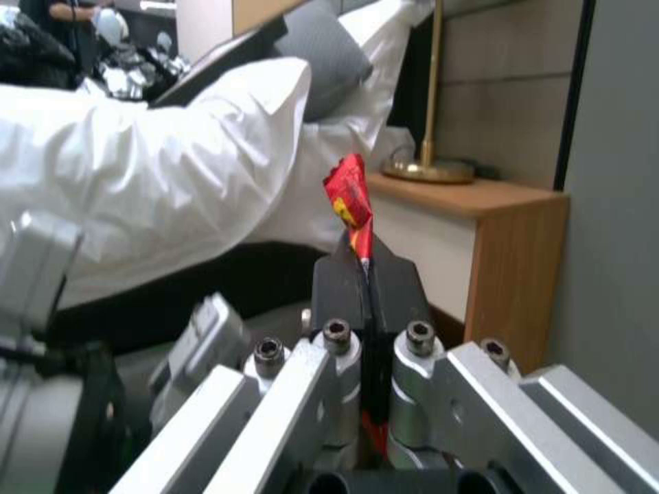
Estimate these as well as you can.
(1) Tell me the distance from the viewpoint to pixel 155,236.
(a) 125 centimeters
(b) 86 centimeters
(c) 60 centimeters
Solution: c
(2) What's the extra depth of pixel 572,354 beyond pixel 207,110?
(a) 3 centimeters
(b) 6 centimeters
(c) 12 centimeters
Solution: c
(3) What is the distance between the camera and pixel 199,249?
(a) 42 centimeters
(b) 64 centimeters
Solution: b
